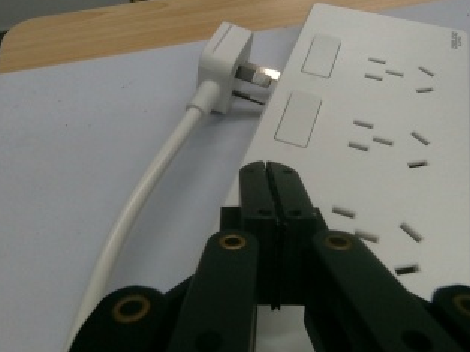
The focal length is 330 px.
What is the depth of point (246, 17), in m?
0.261
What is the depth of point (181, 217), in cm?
14.5
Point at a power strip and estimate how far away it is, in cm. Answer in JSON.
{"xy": [362, 125], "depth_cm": 14.0}
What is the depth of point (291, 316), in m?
0.085
